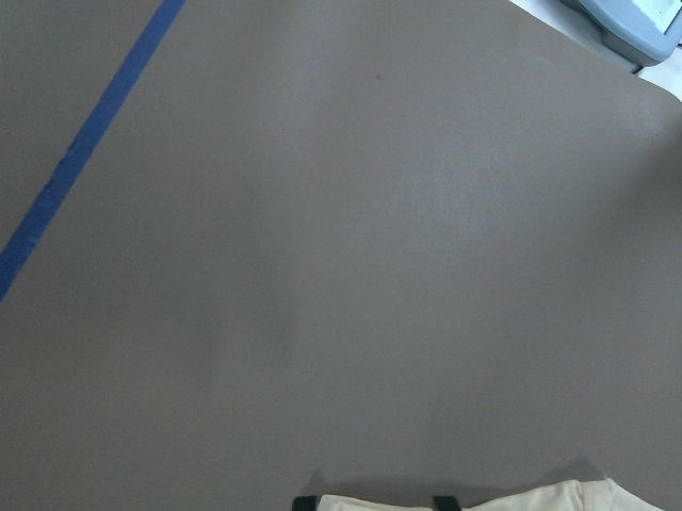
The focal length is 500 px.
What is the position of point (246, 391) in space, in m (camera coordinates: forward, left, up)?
(0.231, 0.044, -0.062)

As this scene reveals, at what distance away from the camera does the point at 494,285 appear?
291 mm

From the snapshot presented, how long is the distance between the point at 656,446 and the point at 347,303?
0.213 m

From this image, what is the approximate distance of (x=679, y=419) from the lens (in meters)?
0.311

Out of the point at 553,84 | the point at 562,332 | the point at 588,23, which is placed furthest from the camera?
the point at 588,23

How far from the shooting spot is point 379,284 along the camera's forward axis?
0.877 feet

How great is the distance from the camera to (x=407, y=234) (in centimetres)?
28.1

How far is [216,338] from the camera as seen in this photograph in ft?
0.763

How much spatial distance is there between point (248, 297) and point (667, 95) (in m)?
0.366

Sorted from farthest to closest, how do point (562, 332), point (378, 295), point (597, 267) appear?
1. point (597, 267)
2. point (562, 332)
3. point (378, 295)

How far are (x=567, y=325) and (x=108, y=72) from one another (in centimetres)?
29.2

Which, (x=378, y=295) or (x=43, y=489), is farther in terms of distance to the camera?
(x=378, y=295)

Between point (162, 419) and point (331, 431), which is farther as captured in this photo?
point (331, 431)

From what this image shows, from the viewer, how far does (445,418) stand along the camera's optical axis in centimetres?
25.9

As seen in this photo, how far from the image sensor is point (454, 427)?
260 mm

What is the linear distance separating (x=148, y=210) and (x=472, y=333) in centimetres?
18.3

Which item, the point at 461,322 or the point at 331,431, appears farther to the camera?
the point at 461,322

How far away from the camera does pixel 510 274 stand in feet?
0.975

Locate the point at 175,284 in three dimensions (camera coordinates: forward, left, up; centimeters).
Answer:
(23.3, 7.8, -1.2)

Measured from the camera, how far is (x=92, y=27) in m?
0.251

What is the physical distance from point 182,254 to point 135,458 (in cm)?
9.1

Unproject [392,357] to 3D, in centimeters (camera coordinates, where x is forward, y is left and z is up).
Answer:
(25.9, -2.7, -5.2)

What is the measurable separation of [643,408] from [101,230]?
0.323 m
